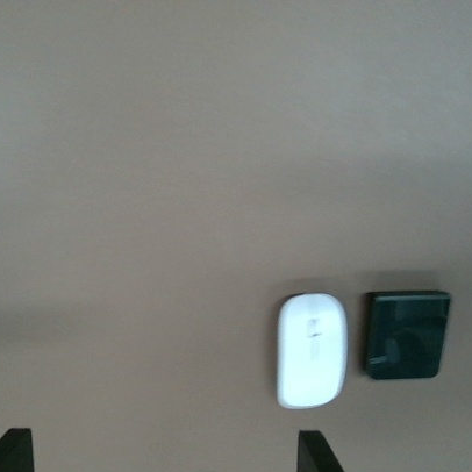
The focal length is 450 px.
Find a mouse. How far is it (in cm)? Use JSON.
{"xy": [312, 326], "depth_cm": 39.0}
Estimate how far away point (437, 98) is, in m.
0.368
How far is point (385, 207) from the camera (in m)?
0.390
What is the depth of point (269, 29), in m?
0.346
